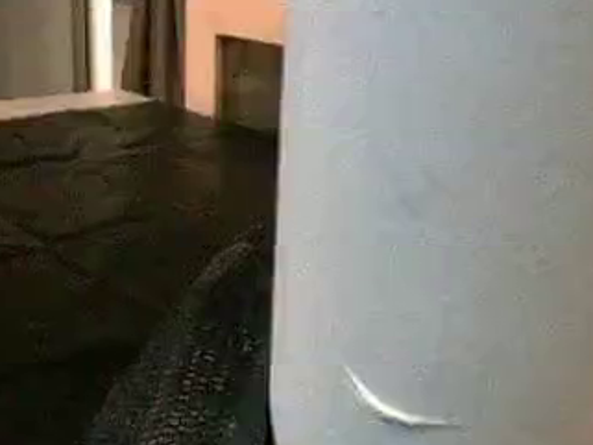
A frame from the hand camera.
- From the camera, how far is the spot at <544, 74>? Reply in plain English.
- The camera is separated from the spot at <544, 74> by 0.048m.
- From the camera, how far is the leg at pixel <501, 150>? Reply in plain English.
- The camera is separated from the leg at pixel <501, 150> by 0.050m.
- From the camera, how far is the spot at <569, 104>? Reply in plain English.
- The camera is separated from the spot at <569, 104> by 0.048m.
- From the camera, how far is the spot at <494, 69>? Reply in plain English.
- The camera is separated from the spot at <494, 69> by 0.048m.
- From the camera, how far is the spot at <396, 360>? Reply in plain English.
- The camera is separated from the spot at <396, 360> by 0.060m.
